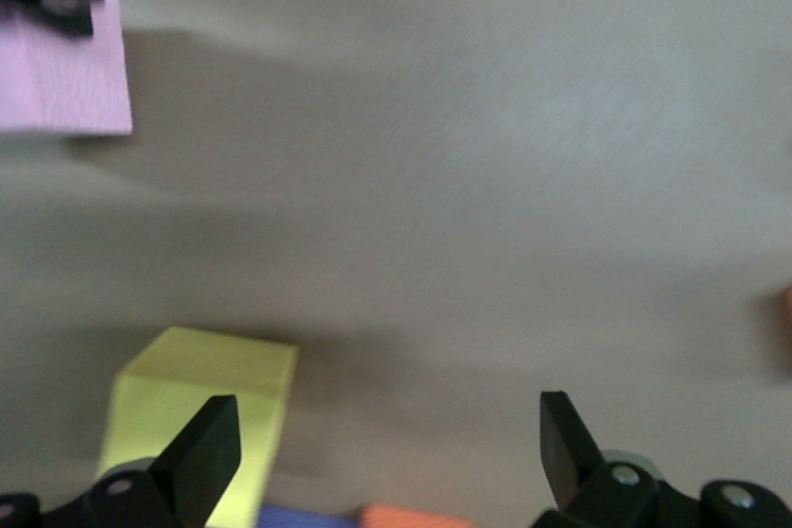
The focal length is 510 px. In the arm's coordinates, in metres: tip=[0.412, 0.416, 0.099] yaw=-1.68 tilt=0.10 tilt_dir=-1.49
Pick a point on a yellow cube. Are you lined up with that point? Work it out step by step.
Yellow cube: at (160, 407)
Where the gripper would land: (382, 307)
Gap right in the image ≈ -0.090 m
Gap up in the image ≈ -0.019 m
Image right, in the arm's axes = (cos(yaw), sin(yaw)) = (cos(-1.68), sin(-1.68)) = (-0.109, -0.994)
Image up, in the arm's axes = (-sin(yaw), cos(yaw)) = (0.994, -0.109)
Move = gap right * image right + gap up * image up = -0.090 * (-0.109, -0.994) + (-0.019) * (0.994, -0.109) = (-0.009, 0.092) m
New position = tip + move = (0.412, 0.416) + (-0.009, 0.092) = (0.403, 0.508) m
Length of the move = sqrt((-0.009)^2 + 0.092^2) = 0.092 m
Lined up (within 0.02 m)? 0.092 >= 0.02, so no
